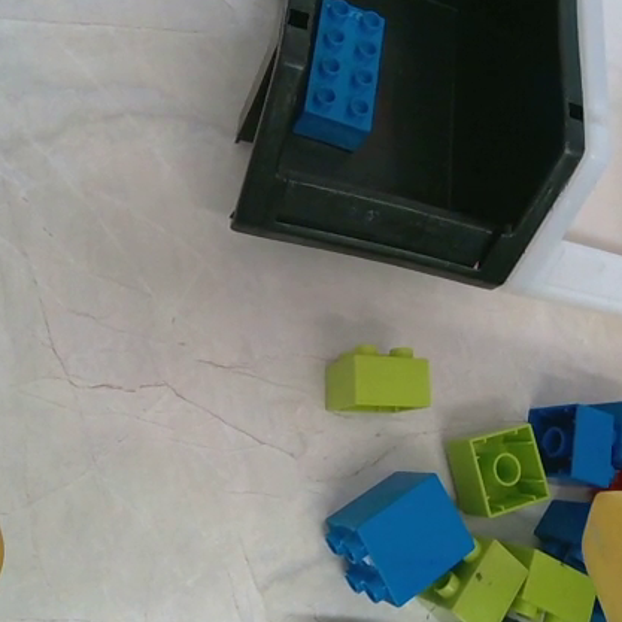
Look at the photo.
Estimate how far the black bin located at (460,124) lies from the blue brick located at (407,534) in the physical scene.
Around 197 mm
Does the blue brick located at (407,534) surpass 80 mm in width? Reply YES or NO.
NO
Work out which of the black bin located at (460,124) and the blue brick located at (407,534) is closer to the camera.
The blue brick
